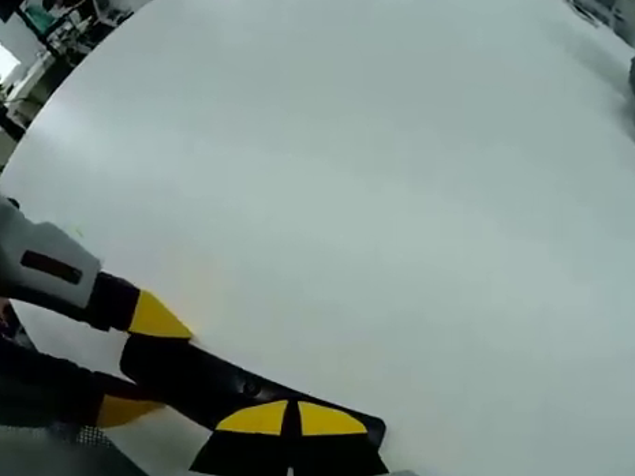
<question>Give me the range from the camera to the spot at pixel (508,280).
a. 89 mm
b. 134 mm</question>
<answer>b</answer>
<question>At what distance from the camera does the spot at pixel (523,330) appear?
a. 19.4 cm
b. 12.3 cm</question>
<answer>b</answer>
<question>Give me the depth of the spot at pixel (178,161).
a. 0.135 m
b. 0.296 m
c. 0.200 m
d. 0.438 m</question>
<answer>c</answer>
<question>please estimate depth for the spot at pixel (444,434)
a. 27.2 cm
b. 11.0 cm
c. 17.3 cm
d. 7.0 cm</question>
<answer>b</answer>
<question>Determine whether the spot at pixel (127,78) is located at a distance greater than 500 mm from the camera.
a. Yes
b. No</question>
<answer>b</answer>
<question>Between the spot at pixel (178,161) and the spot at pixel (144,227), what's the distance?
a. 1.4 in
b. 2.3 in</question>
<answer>b</answer>
